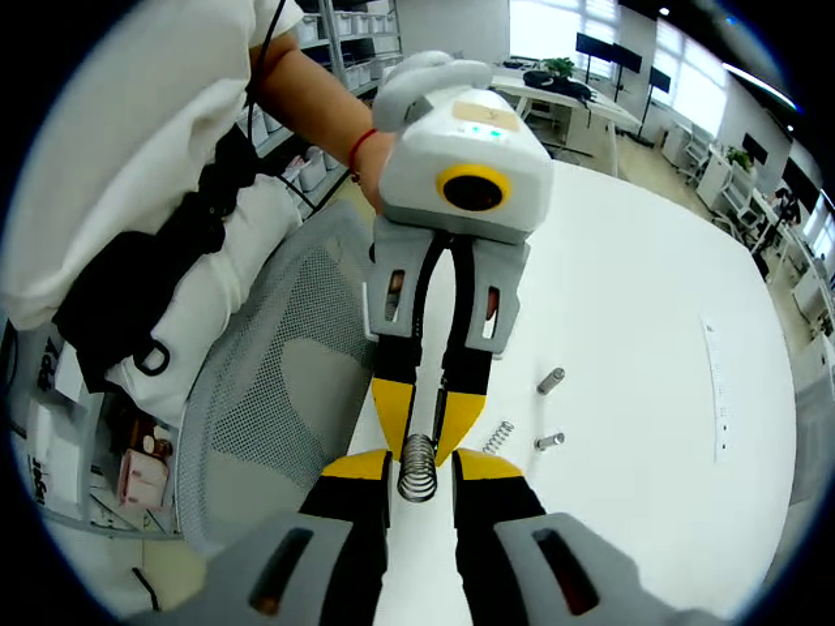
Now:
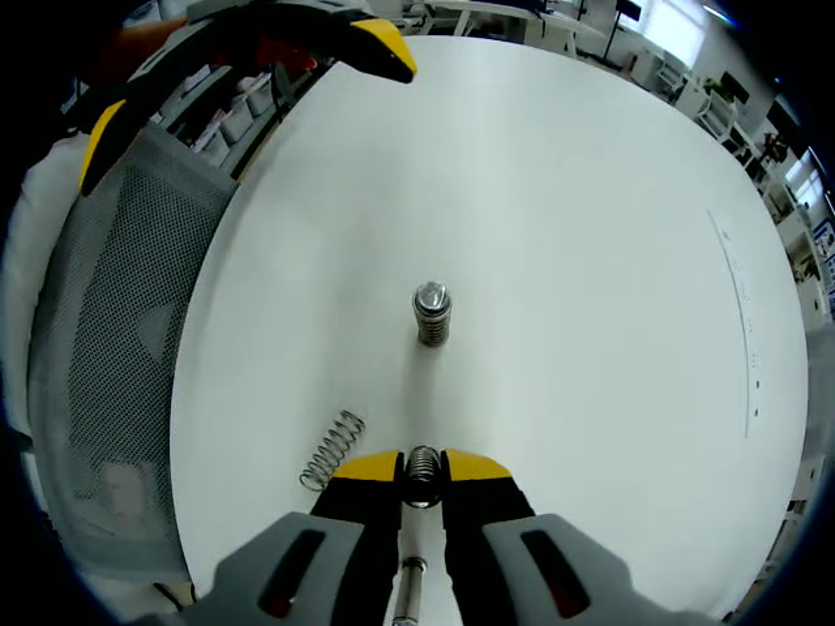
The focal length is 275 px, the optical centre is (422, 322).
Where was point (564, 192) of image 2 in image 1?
[605, 316]
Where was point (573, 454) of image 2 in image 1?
[602, 449]
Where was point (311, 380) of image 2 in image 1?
[484, 407]
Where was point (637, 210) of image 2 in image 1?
[645, 323]
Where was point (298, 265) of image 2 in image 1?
hidden
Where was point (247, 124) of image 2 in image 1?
[321, 175]
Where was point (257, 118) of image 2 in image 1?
[330, 171]
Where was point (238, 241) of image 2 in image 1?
[423, 320]
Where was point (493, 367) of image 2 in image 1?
[569, 405]
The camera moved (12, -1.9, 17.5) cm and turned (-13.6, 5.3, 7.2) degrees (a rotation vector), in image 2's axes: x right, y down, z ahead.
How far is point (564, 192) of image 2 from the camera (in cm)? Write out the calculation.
In image 1: (605, 316)
Lens distortion: too large to triangulate
Estimated depth ≈ 19.3 cm
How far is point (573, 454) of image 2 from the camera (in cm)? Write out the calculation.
In image 1: (602, 449)
Lens distortion: too large to triangulate
Estimated depth ≈ 13.7 cm
